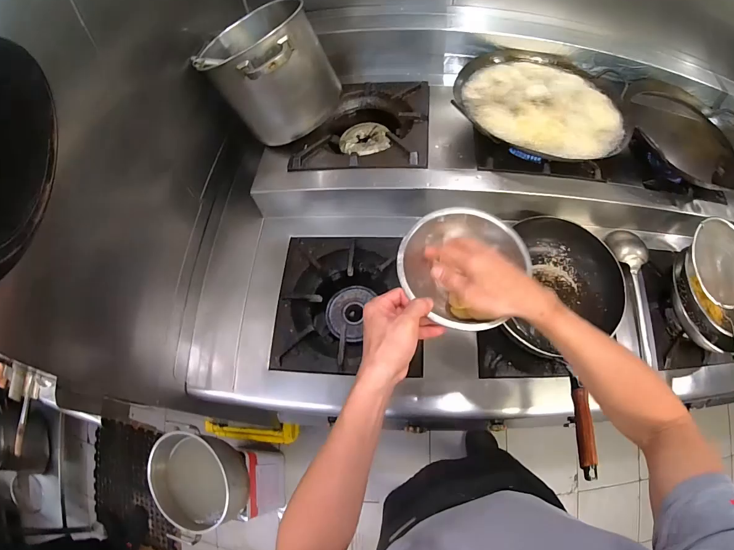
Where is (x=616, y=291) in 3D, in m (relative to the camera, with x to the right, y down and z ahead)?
(0.503, 0.029, 0.650)

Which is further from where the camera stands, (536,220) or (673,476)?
(536,220)

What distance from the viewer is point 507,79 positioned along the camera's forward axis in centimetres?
73.9

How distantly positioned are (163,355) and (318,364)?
0.324m

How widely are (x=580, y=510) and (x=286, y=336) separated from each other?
1.310m

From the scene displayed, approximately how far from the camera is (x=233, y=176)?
90.1 cm

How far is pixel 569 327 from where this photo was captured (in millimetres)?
364

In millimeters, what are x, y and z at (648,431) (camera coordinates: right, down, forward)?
(295, 168, 296)

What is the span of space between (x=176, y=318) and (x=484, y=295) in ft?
1.994

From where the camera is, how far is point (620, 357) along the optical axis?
321 millimetres

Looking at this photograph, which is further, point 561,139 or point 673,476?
point 561,139

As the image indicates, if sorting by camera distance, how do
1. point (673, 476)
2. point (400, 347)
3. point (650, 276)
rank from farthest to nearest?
point (650, 276) > point (400, 347) > point (673, 476)

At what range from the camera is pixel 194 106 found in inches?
29.19

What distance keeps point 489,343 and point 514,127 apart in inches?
16.70

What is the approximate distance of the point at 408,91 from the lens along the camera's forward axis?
832 millimetres

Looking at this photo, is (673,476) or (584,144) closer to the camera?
(673,476)

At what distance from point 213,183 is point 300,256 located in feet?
0.933

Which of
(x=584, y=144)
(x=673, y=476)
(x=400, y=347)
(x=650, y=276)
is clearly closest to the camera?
(x=673, y=476)

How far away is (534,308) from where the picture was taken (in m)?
0.388

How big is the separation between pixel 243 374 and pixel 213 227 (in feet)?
1.156

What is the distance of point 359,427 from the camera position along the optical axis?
1.250 ft

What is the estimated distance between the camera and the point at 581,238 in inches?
27.46

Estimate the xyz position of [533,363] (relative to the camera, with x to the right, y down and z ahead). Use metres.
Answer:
(0.309, 0.165, 0.644)
